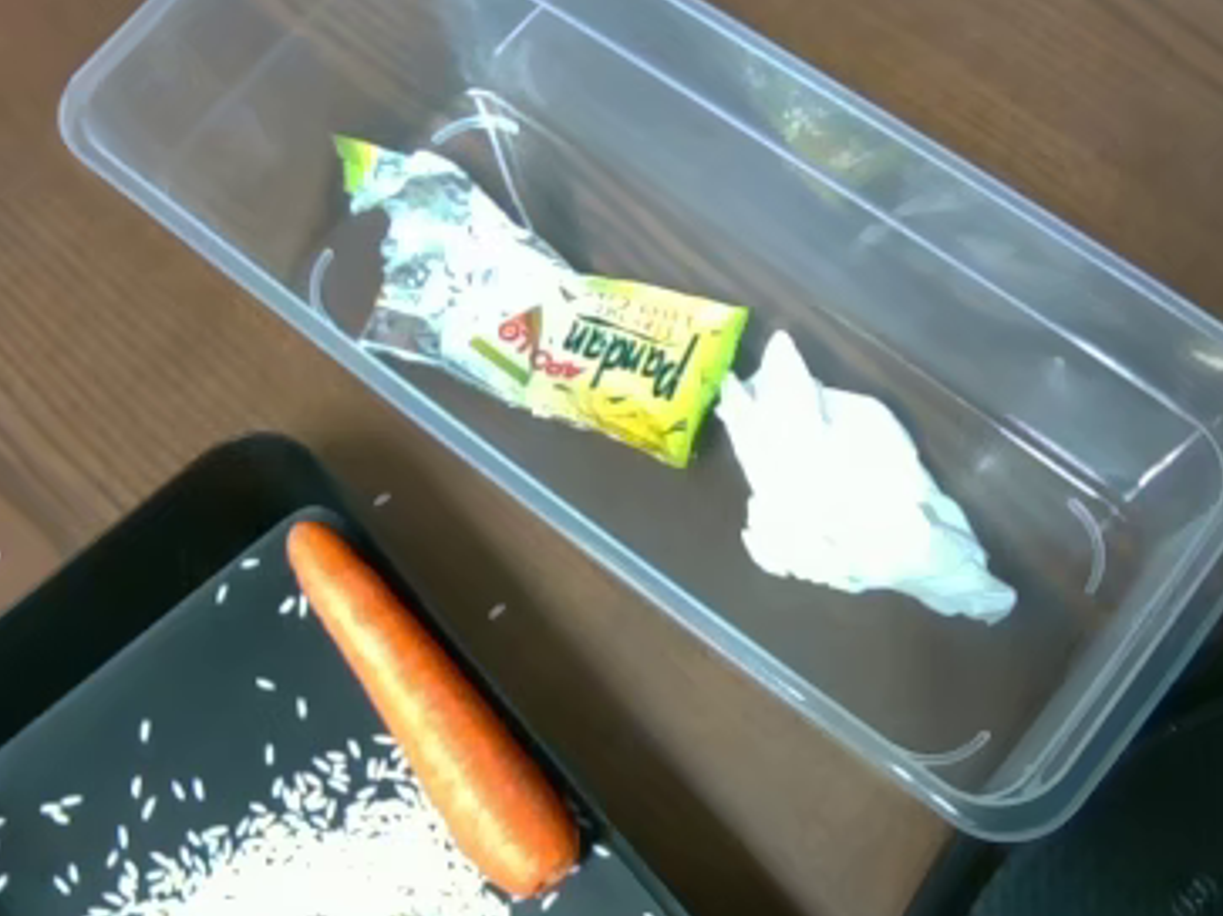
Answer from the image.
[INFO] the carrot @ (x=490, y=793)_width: 0.026 m.
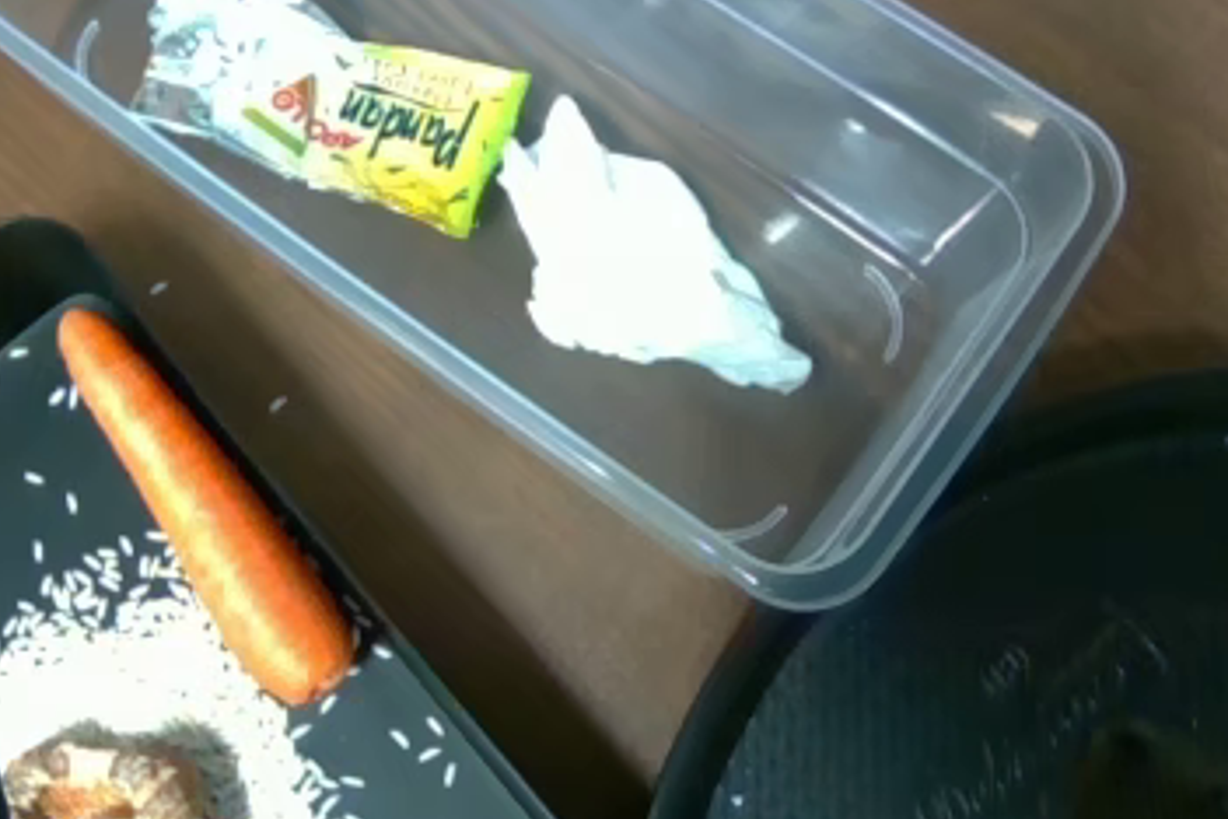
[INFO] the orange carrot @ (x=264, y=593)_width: 0.025 m.
